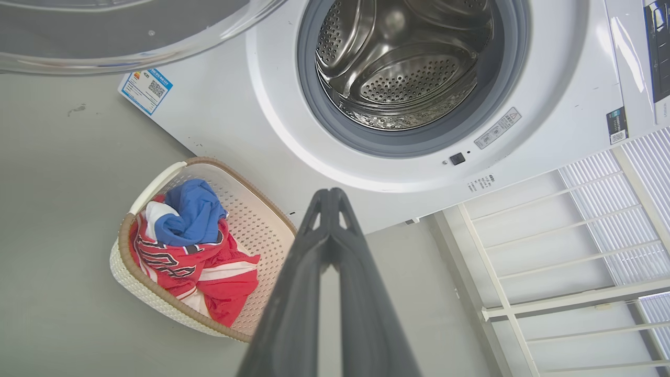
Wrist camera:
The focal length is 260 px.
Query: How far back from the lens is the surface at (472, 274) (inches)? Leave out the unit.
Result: 77.1
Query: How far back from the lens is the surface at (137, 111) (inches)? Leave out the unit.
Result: 21.4
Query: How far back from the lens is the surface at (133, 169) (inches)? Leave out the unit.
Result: 19.3
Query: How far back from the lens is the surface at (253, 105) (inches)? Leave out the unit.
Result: 18.5
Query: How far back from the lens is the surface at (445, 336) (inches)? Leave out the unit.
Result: 50.3
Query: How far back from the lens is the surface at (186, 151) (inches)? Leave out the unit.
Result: 23.1
